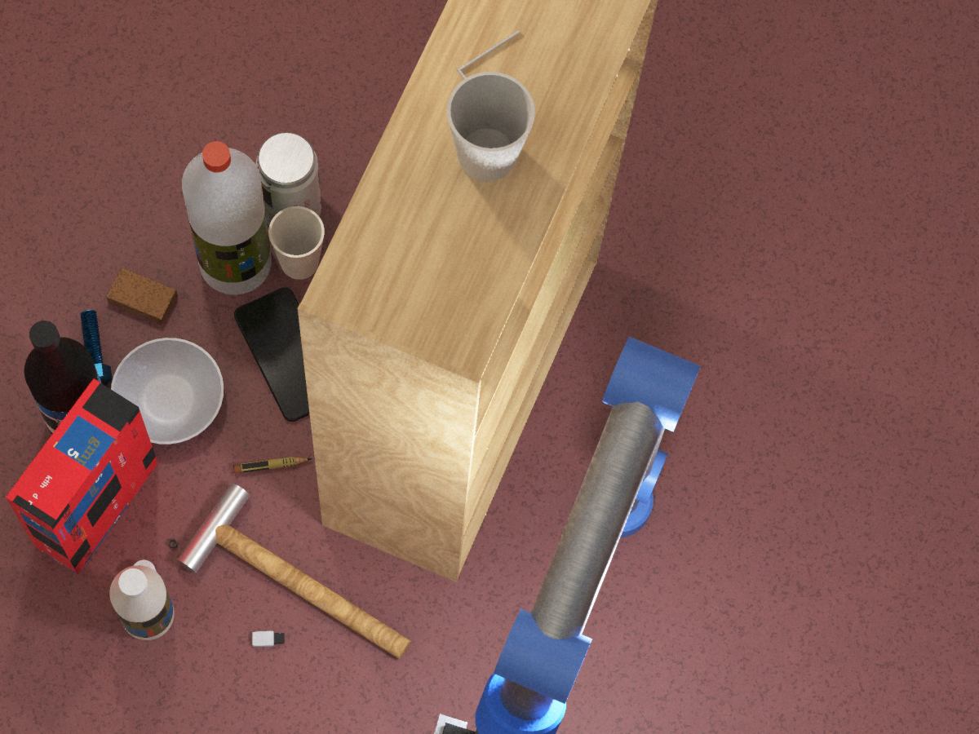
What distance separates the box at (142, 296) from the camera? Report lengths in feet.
8.8 ft.
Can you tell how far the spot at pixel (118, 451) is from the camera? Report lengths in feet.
8.1 ft.
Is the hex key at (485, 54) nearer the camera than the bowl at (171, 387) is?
Yes.
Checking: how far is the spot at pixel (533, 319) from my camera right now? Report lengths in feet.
7.6 ft.
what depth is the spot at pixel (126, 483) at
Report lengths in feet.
8.4 ft.
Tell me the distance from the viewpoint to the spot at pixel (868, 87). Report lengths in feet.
9.3 ft.
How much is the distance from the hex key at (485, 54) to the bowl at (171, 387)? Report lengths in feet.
2.6 ft.
